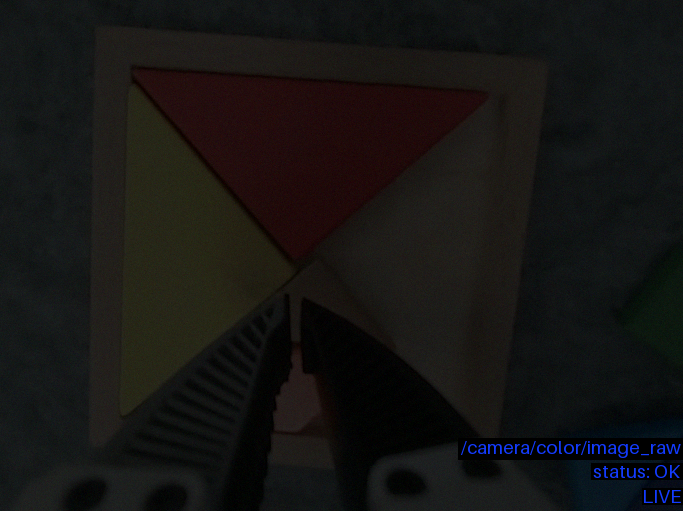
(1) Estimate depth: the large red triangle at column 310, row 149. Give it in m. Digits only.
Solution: 0.132
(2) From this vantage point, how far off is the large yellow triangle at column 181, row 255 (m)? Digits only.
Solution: 0.137
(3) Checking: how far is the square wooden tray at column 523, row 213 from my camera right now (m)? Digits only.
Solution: 0.134
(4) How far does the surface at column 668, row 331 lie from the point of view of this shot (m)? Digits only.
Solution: 0.135
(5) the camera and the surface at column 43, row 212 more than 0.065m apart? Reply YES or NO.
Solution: YES
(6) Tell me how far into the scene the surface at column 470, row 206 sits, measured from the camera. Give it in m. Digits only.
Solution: 0.139
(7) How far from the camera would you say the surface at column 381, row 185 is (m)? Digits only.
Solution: 0.133
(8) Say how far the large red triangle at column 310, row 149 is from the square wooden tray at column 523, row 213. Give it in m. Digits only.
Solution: 0.062
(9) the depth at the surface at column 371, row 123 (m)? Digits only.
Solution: 0.131
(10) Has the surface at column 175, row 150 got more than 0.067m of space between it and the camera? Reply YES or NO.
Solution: YES
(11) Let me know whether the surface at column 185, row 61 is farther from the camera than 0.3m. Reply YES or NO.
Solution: NO
